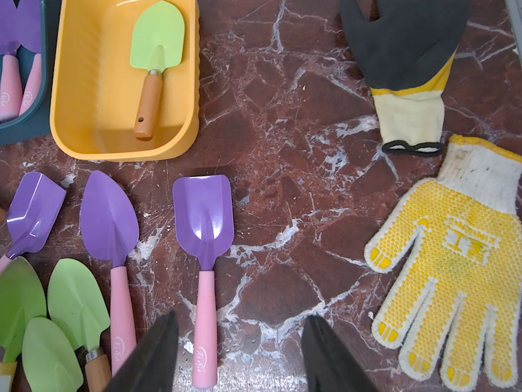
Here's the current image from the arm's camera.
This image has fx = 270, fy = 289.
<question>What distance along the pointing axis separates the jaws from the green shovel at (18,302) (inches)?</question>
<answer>Still 6.5 in.</answer>
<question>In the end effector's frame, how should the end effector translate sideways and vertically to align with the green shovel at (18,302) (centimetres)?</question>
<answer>Move the gripper 27.0 cm left and 19.1 cm down.</answer>
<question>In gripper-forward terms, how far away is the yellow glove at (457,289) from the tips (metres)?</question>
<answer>Roughly 0.136 m ahead of the tips.</answer>
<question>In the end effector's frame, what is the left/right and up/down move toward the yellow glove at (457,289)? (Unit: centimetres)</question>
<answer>Go 22.2 cm right and 13.6 cm down.</answer>
